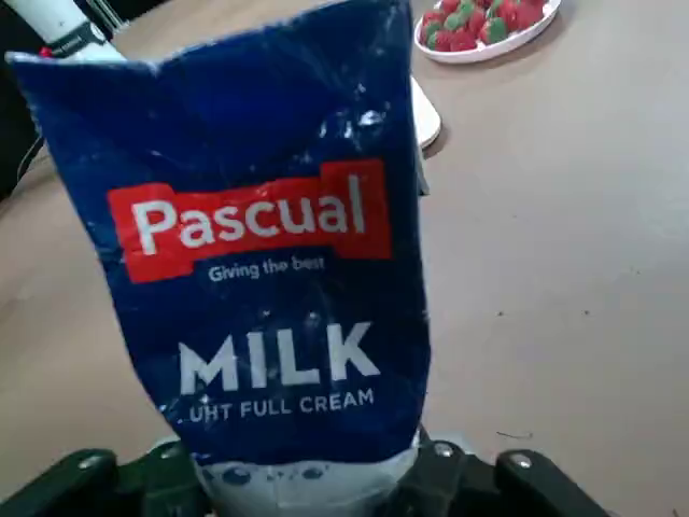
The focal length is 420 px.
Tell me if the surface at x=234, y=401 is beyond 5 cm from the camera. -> yes
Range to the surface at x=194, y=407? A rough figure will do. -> approximately 9 cm
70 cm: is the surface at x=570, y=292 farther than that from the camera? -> no
